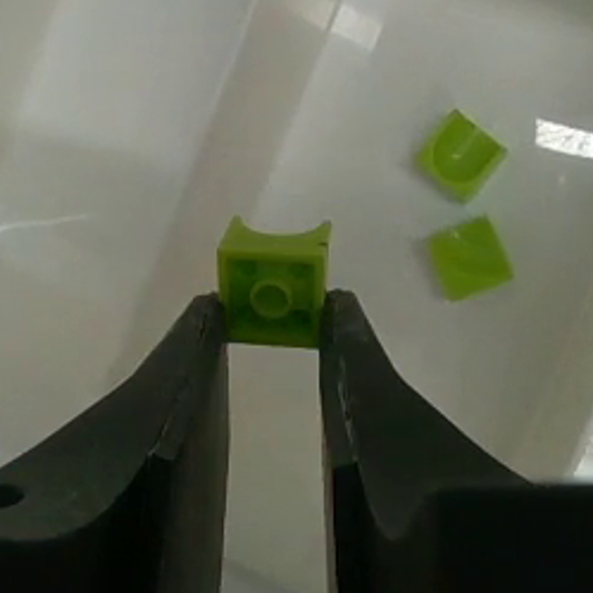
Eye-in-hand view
<question>From the middle of the image, which direction, left or right, should a sideways sweep go so that it reaches the border having never met the lime green brick located at <467, 256>?</question>
<answer>left</answer>
<question>Which side, left or right, should the arm veer to deliberately nudge the lime green brick located at <467, 256>?</question>
<answer>right</answer>
